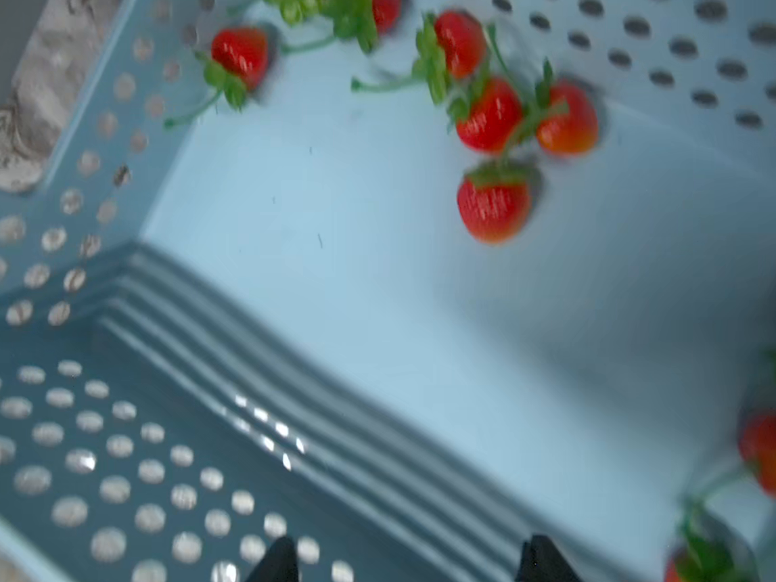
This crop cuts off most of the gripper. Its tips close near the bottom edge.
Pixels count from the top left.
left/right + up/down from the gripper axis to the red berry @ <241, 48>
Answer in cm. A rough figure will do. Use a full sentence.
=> It's 7 centimetres left and 9 centimetres up in the gripper's frame.
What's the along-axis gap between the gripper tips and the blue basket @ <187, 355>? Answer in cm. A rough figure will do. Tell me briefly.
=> Around 11 centimetres forward.
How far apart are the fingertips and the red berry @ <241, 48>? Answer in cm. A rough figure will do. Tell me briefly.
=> Estimated at 18 centimetres.
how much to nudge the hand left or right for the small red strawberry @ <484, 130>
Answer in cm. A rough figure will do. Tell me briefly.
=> Around 2 centimetres right.
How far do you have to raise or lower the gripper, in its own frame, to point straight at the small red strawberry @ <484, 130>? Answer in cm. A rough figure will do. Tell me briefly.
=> You'd move 7 centimetres up.
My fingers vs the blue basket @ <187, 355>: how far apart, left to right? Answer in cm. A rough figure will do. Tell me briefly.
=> Estimate: 10 centimetres left.
